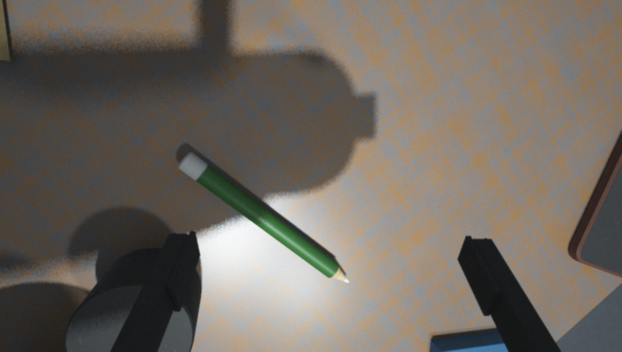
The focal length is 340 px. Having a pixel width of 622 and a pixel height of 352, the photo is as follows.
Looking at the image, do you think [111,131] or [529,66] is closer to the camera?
[111,131]

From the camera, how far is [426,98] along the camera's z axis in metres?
0.197

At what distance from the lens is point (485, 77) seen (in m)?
0.203

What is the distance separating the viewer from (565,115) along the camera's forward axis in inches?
8.69

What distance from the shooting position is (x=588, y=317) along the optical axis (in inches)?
47.19

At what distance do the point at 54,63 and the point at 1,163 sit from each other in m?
0.052

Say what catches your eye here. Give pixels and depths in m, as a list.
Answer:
- pen (260, 215): 0.178 m
- cylinder (117, 302): 0.140 m

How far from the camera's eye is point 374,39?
0.184 metres

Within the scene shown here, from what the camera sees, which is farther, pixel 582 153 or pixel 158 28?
pixel 582 153

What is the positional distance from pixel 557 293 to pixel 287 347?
0.642 feet

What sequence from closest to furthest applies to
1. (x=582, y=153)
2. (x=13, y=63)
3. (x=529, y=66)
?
1. (x=13, y=63)
2. (x=529, y=66)
3. (x=582, y=153)

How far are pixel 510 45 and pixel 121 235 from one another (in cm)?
24.1

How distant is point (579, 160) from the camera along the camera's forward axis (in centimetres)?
23.0

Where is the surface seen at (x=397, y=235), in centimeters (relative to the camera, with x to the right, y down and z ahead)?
(5.3, 3.6, 20.9)

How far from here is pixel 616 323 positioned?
1.236 m

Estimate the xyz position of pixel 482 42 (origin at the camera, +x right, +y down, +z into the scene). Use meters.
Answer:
(0.099, -0.077, 0.199)

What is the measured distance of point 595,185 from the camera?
0.237 meters

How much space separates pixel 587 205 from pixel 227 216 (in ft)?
0.794
